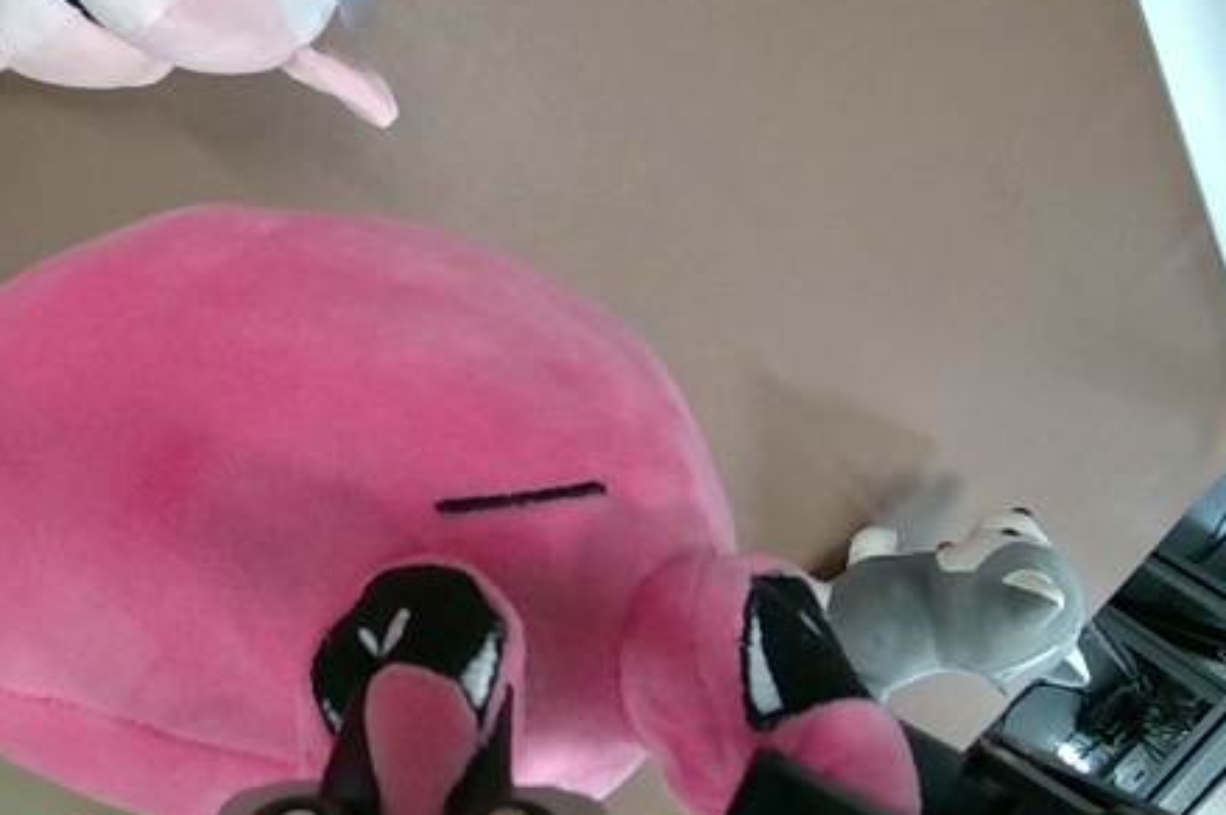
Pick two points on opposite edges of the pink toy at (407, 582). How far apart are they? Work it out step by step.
True size ≈ 12.7 cm
Opposite edges: (84, 789), (683, 406)
Size in the image = sqrt((683 - 84)^2 + (789 - 406)^2) = 711 px
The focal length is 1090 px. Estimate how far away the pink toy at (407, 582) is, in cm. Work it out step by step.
Depth = focal length * true size / size in the image = 1090 * 12.7 / 711 = 19.5 cm
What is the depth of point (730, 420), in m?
0.74
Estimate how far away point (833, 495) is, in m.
0.83
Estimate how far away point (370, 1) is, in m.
0.51
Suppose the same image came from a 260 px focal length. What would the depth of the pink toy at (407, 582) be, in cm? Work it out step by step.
Depth = focal length * true size / size in the image = 260 * 12.7 / 711 = 4.6 cm
